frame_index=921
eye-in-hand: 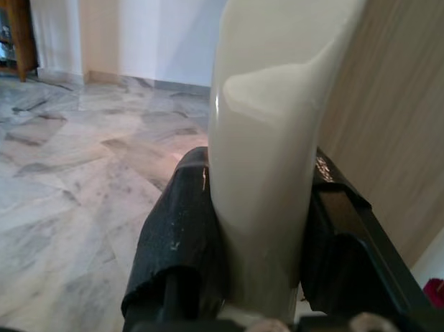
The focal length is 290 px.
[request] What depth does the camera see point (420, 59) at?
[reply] ~531 mm
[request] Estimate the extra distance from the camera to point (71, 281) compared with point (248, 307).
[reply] ~780 mm
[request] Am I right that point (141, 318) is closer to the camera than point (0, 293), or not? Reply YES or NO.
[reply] YES
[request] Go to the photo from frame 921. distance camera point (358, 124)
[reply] ~602 mm
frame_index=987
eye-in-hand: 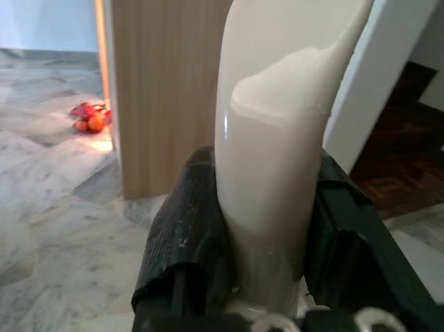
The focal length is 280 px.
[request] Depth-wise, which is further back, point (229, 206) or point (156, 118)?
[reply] point (156, 118)
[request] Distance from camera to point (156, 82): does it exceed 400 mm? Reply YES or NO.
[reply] YES
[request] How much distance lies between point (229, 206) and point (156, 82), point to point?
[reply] ~892 mm
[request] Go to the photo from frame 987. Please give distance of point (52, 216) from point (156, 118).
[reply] ~526 mm
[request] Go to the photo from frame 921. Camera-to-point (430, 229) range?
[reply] ~806 mm
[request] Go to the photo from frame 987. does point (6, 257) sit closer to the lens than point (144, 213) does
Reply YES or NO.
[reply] YES
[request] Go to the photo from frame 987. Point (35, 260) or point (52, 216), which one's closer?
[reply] point (35, 260)
